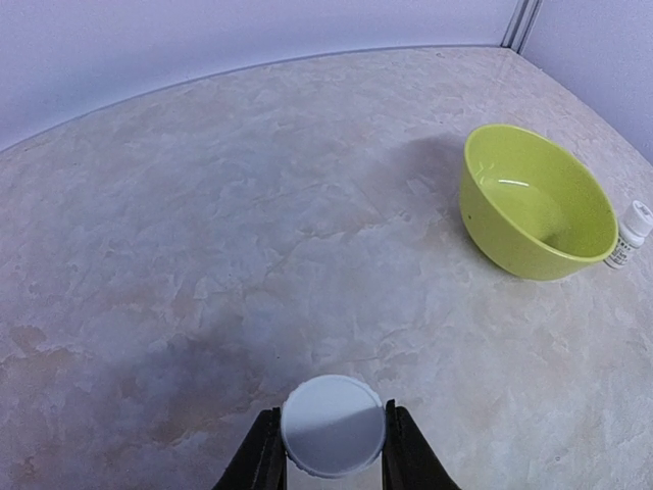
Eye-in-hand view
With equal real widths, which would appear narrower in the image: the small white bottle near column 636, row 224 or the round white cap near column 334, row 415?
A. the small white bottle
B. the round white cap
A
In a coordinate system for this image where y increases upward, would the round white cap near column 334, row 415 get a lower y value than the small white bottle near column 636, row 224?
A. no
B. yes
B
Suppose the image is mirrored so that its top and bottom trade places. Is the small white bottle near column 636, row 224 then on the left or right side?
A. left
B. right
B
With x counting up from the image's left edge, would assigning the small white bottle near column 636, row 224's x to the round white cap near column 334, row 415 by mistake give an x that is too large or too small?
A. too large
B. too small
A
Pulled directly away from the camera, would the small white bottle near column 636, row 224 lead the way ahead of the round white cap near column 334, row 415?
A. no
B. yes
B
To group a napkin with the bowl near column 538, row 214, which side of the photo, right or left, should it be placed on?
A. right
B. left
A
